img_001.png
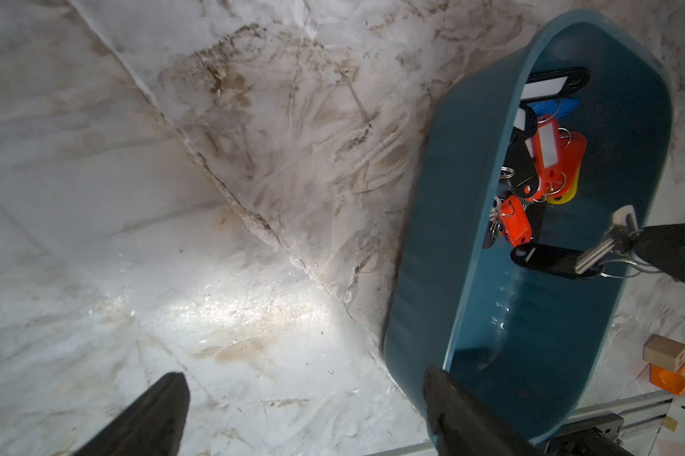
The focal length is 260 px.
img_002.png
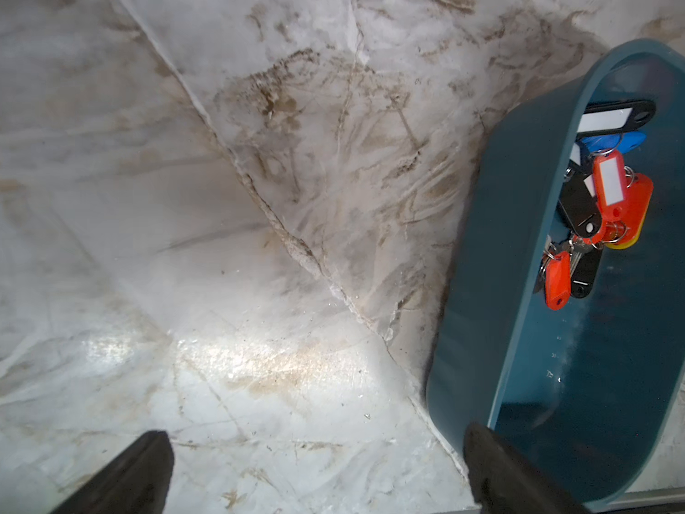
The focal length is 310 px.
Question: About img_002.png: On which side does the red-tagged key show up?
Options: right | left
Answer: right

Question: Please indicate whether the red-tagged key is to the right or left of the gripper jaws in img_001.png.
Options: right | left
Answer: right

